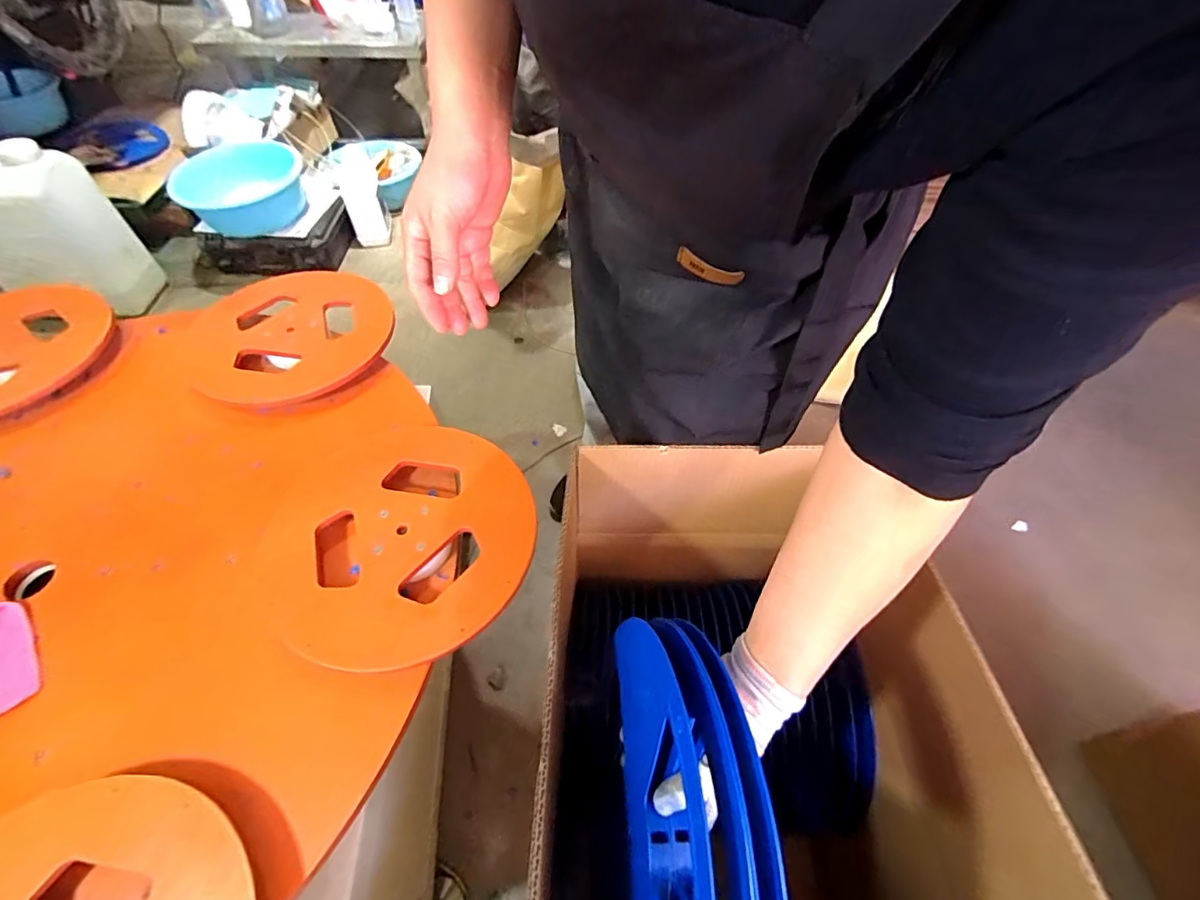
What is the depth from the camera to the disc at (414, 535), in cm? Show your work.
Opposite edges: (260, 548), (533, 548)
Actual span across the view ≈ 29.1 cm
Apparent span = 533 − 260 = 273 px
Focal length ≈ 510 px
Depth = focal length × actual span / apparent span = 510 × 29.1 / 273 = 54.4 cm
